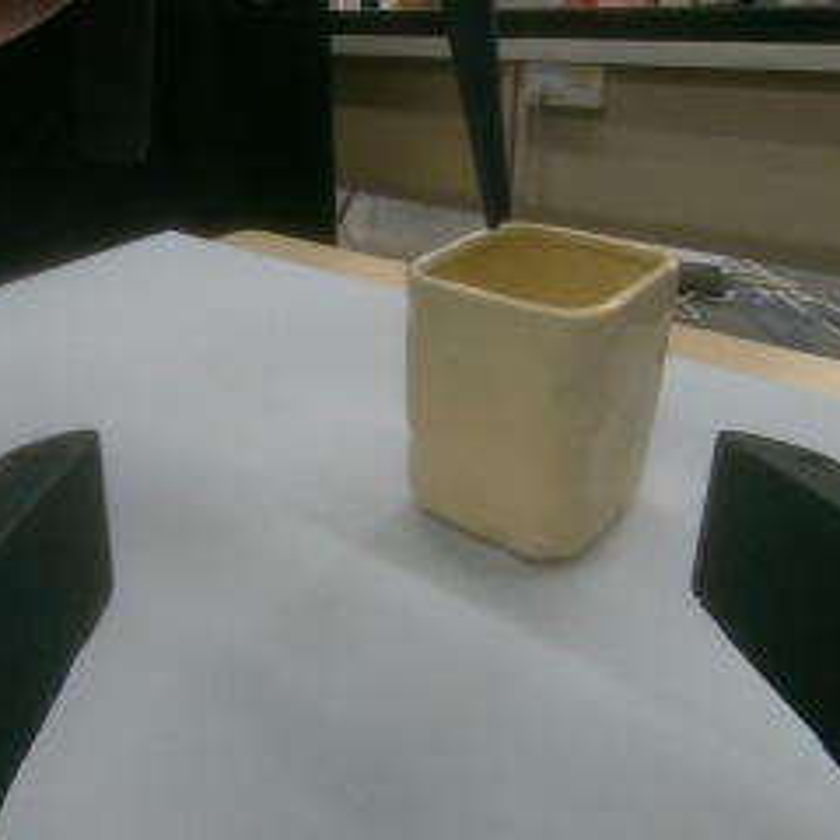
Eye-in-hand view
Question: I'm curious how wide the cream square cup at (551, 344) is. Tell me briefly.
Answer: To fit around the cream square cup at (551, 344), the fingers should spread 9.7 cm.

